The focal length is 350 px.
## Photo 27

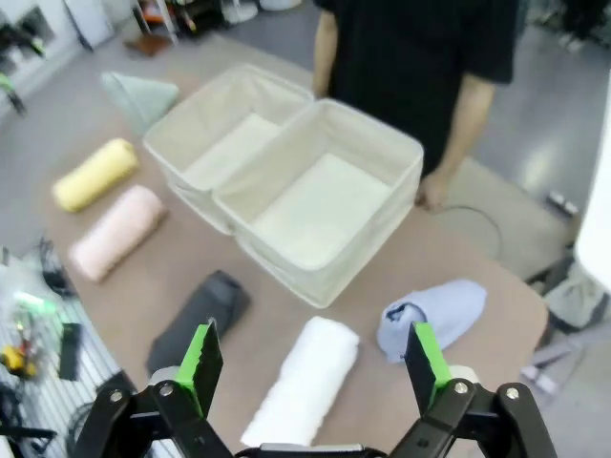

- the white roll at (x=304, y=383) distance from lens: 0.44 m
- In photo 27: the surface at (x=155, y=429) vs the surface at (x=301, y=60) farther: the surface at (x=301, y=60)
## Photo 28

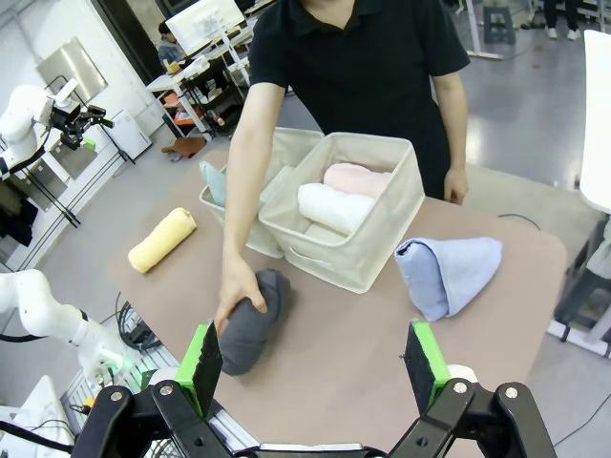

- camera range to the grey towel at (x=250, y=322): 0.58 m
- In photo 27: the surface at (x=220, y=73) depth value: 2.32 m
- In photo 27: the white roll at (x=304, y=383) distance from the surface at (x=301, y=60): 2.38 m
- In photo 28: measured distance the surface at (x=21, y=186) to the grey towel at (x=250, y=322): 4.08 m
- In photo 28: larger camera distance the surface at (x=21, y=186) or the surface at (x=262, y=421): the surface at (x=21, y=186)
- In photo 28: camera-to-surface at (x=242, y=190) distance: 0.62 m
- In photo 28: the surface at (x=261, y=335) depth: 0.59 m
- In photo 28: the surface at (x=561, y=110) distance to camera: 1.89 m
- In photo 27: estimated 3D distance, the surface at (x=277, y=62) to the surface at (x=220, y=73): 0.43 m
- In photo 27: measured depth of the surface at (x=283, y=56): 2.35 m
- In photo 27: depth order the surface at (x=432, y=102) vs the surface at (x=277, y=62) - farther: the surface at (x=277, y=62)
